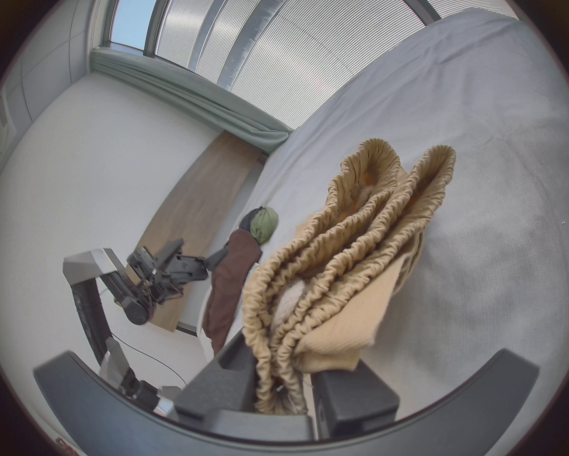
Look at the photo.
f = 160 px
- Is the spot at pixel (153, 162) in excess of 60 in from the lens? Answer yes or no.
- No
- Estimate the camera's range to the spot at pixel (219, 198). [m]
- I'd estimate 1.035 m.
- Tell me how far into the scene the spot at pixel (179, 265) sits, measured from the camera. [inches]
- Its depth is about 10.8 in.
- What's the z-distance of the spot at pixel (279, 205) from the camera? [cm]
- About 52.5 cm from the camera.
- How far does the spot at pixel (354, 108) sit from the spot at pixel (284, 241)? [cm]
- Best guess: 48.4 cm.
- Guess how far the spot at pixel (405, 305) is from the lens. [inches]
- Somewhere near 4.6 in.
